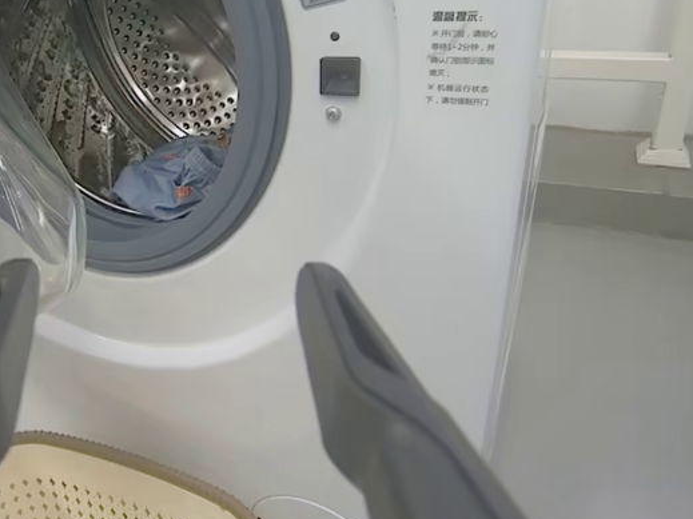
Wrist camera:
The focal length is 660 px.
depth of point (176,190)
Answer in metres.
0.550 m
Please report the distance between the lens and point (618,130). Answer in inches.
53.8 in
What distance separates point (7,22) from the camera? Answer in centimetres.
67.1 cm
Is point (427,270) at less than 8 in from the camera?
No
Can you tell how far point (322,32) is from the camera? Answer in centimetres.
36.9 cm
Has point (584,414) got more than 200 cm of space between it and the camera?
No
